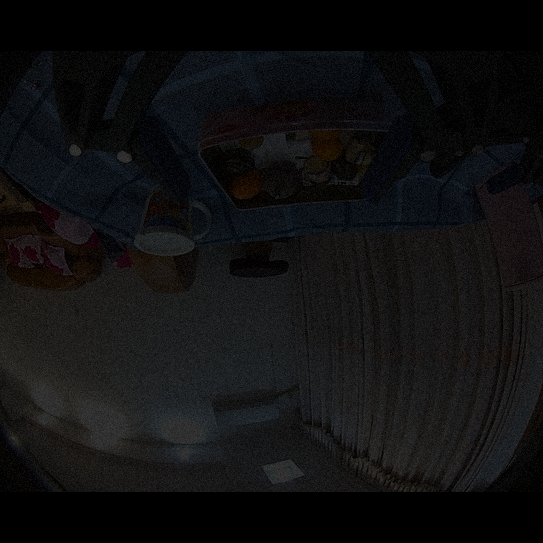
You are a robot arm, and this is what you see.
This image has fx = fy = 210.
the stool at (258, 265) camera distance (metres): 2.03
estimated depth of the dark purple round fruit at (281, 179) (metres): 0.25
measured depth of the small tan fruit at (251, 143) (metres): 0.20
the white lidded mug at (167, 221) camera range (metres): 0.26
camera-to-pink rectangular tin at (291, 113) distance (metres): 0.16
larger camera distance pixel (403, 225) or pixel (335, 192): pixel (403, 225)
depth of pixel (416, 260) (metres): 1.08
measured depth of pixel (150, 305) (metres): 2.05
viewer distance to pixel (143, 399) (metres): 1.69
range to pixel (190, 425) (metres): 1.81
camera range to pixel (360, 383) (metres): 1.40
